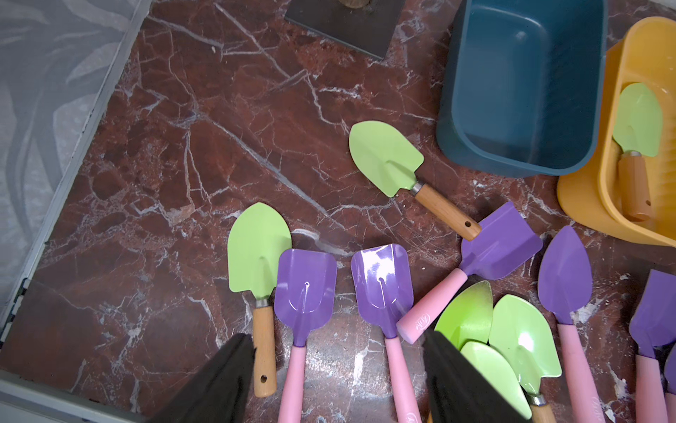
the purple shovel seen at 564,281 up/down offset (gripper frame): Down by 12 centimeters
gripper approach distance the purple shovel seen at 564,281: 17 centimeters
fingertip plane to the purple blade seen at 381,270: 15 centimeters
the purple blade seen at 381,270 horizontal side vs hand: Right
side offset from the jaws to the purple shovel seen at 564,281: Right by 29 centimeters
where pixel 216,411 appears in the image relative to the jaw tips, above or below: Below
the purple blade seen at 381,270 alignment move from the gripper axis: Right by 5 centimeters / down by 9 centimeters
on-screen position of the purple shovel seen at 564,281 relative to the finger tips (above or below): Above
